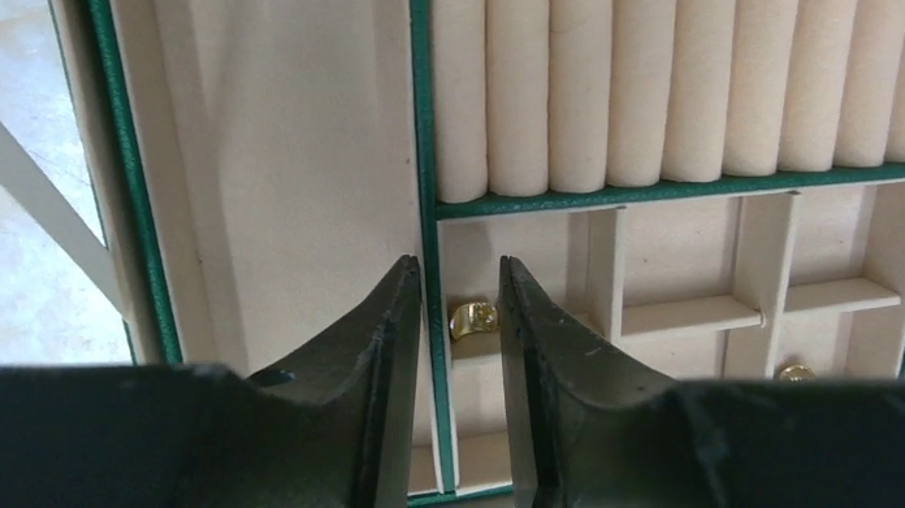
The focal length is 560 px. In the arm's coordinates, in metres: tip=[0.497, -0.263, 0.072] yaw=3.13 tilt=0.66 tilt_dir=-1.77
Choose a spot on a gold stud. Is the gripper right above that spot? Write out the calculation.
Gold stud: pixel (476, 316)
Spot straight below the gripper: (456, 258)
Error right in the image ≈ 0.005 m
Error up in the image ≈ -0.018 m
Image right, in the arm's axes = (cos(yaw), sin(yaw)) = (cos(3.13), sin(3.13)) = (-1.000, 0.012)
Image up, in the arm's axes = (-sin(yaw), cos(yaw)) = (-0.012, -1.000)
Move = error right × image right + error up × image up = 0.005 × (-1.000, 0.012) + (-0.018) × (-0.012, -1.000) = (-0.005, 0.018) m
Goal = tip + move = (0.497, -0.263) + (-0.005, 0.018) = (0.492, -0.245) m
Length of the move = √((-0.005)² + 0.018²) = 0.019 m
Lined up (within 0.02 m)? 0.019 < 0.02, so yes
